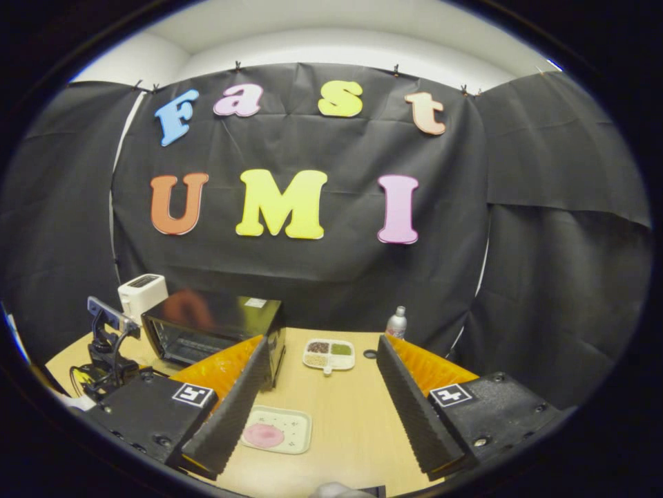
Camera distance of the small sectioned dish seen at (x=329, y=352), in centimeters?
61.5

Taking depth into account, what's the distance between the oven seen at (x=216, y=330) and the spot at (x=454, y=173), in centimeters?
105.3

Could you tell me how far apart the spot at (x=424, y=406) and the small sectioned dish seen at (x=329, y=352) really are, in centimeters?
62.4

